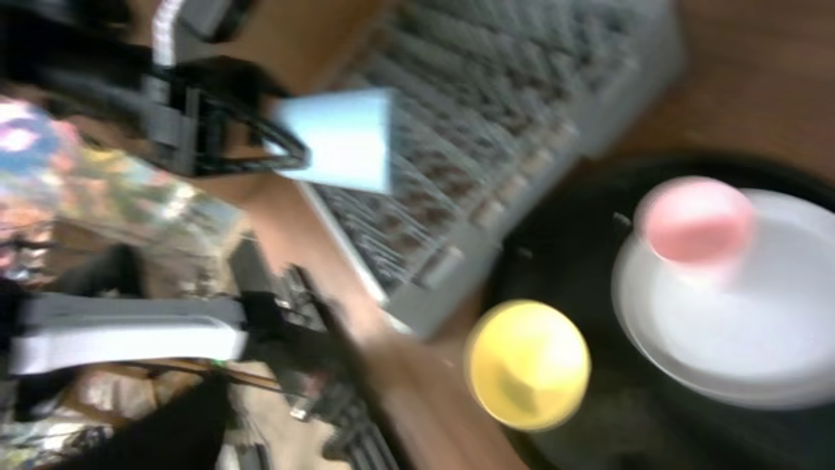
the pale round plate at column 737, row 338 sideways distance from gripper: 28 cm to the right.
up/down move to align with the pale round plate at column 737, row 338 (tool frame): 16 cm down.
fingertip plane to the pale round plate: 22 cm.
